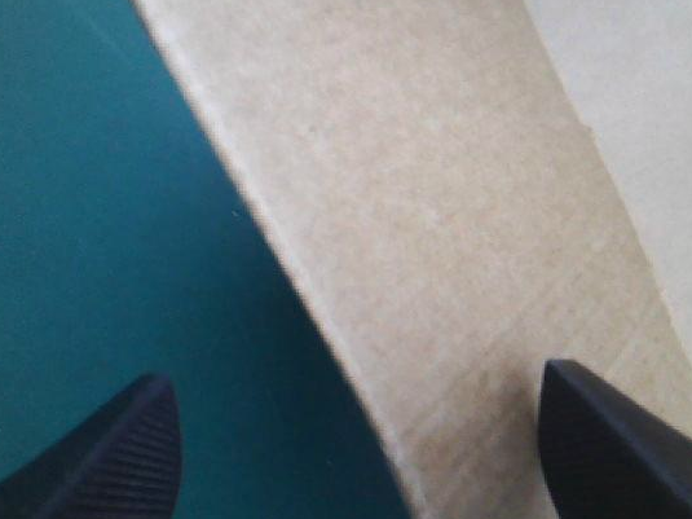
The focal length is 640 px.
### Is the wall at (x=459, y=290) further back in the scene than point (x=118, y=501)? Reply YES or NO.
YES

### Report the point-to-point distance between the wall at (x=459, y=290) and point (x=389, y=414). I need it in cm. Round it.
The distance of the wall at (x=459, y=290) from point (x=389, y=414) is about 3 cm.

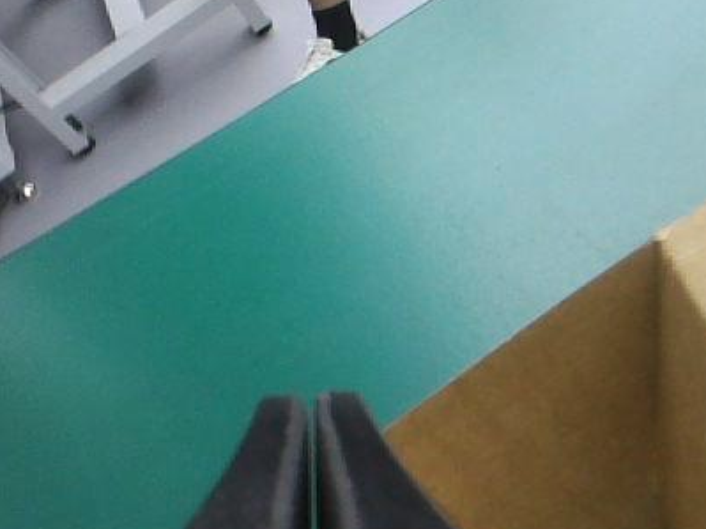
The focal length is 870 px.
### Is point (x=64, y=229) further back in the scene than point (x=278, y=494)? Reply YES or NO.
YES

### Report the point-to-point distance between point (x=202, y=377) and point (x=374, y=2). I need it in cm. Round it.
The distance of point (x=202, y=377) from point (x=374, y=2) is about 194 cm.

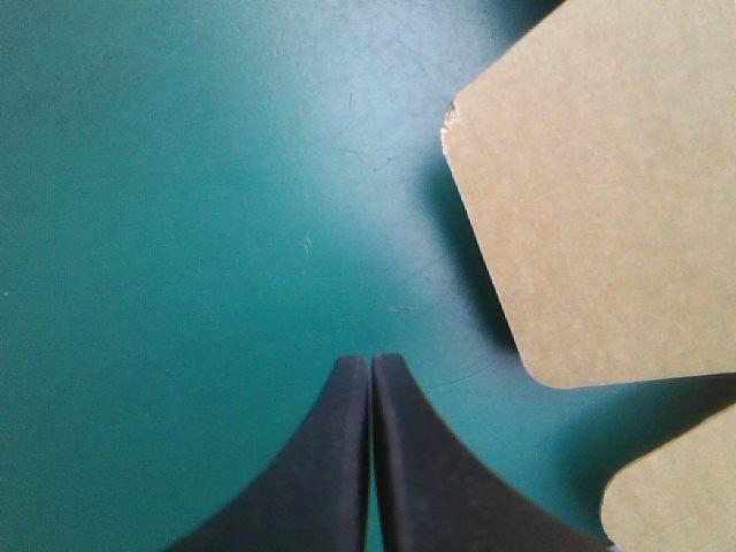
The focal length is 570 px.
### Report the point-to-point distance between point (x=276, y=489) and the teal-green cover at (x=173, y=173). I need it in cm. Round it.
The distance of point (x=276, y=489) from the teal-green cover at (x=173, y=173) is about 21 cm.

